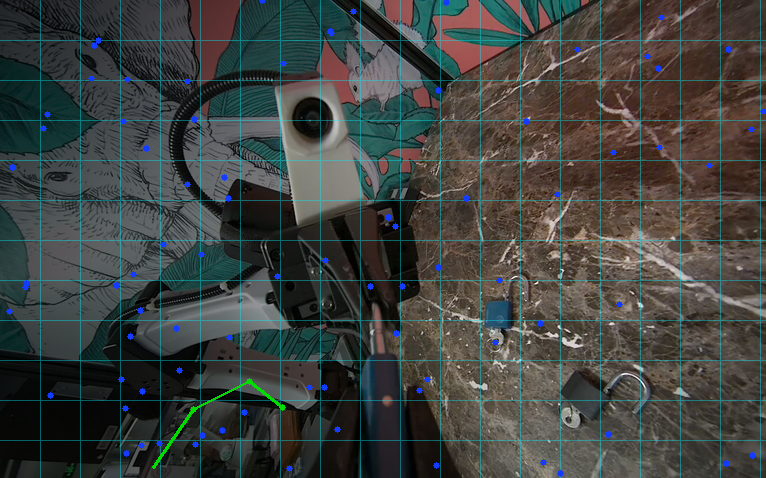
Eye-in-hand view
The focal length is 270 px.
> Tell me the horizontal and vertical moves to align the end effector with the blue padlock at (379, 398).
right by 0.0 in; up by 0.6 in
